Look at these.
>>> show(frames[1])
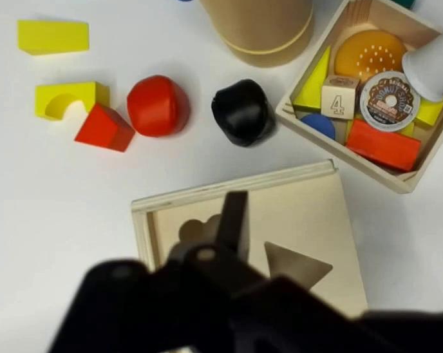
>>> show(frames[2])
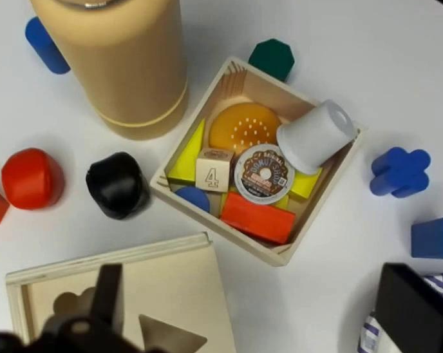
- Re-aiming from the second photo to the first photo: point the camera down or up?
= down
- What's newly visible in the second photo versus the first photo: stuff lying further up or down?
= up
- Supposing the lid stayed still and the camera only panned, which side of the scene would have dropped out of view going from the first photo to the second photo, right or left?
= left
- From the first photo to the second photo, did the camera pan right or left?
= right
